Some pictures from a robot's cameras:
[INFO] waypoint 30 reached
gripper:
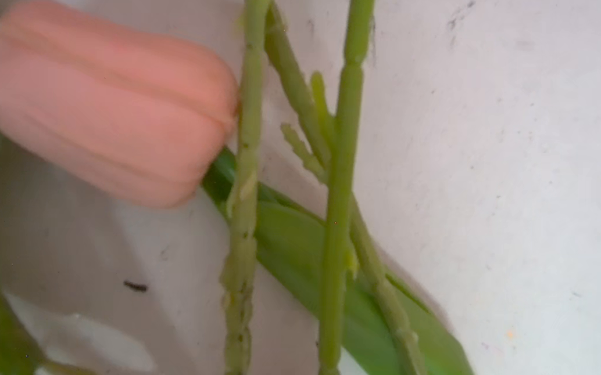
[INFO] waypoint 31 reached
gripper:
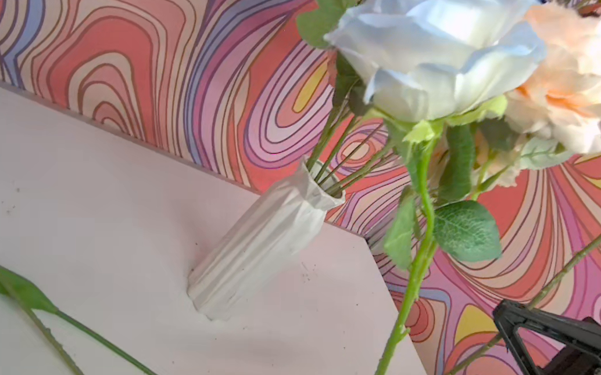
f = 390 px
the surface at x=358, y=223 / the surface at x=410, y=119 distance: 0.904 m
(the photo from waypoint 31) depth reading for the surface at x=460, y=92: 0.161 m
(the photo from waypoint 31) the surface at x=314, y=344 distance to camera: 0.637 m
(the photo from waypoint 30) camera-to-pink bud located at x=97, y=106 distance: 0.068 m
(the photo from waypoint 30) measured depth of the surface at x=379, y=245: 0.107 m
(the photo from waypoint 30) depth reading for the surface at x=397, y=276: 0.106 m
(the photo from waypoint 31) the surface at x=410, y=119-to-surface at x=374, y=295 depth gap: 0.718 m
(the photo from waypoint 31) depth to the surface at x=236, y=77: 0.693 m
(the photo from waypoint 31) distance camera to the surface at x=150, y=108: 0.678 m
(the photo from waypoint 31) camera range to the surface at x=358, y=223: 1.057 m
